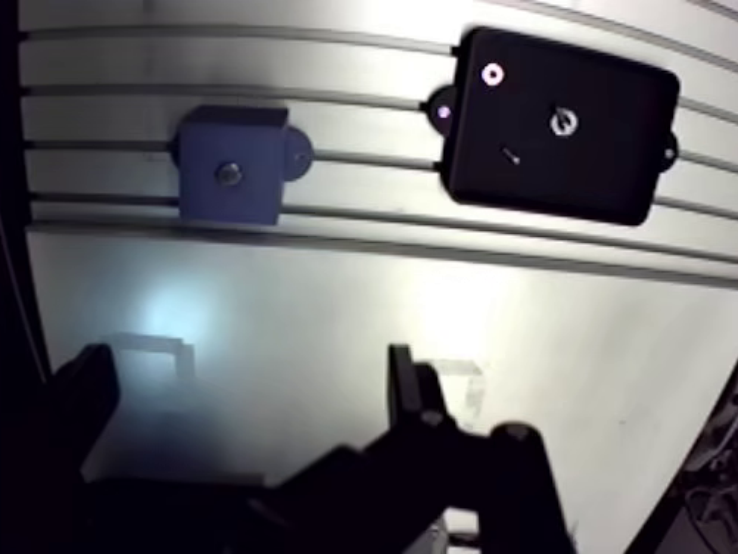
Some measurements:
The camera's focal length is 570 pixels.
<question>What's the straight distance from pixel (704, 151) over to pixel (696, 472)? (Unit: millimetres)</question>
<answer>~2032 mm</answer>
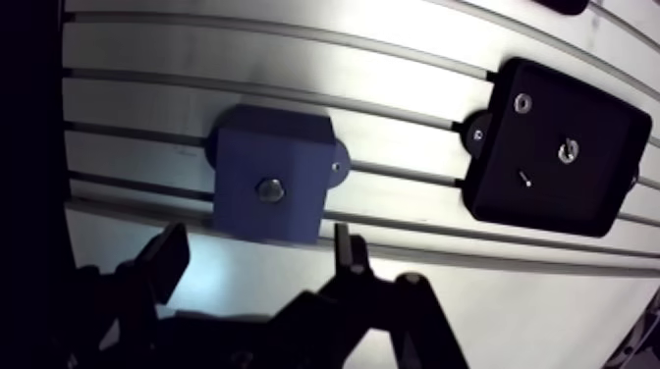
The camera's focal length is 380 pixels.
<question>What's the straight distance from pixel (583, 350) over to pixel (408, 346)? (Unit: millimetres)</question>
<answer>~554 mm</answer>
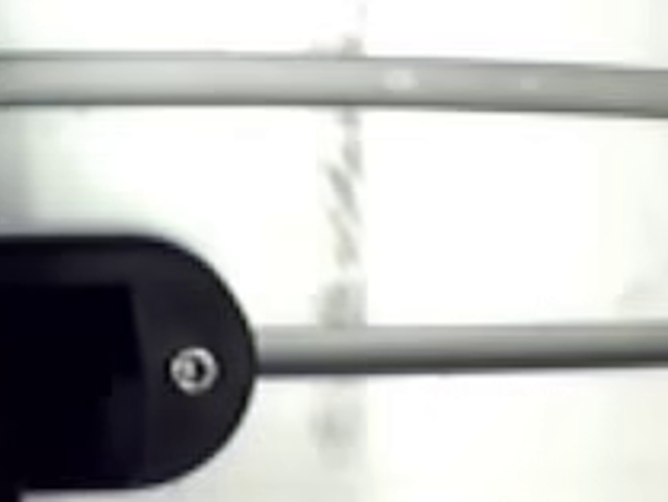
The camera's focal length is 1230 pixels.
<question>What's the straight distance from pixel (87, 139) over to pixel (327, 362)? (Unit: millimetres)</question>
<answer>~62 mm</answer>
